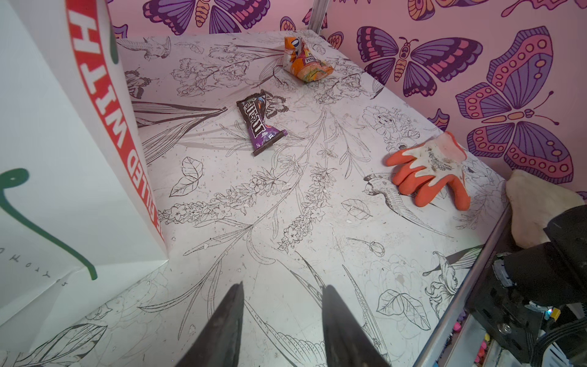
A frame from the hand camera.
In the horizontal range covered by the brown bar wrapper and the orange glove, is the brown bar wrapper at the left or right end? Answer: left
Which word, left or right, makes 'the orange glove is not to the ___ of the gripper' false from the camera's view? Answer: right
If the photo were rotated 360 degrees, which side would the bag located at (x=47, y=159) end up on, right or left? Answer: left
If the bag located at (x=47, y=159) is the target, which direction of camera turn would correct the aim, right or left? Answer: left
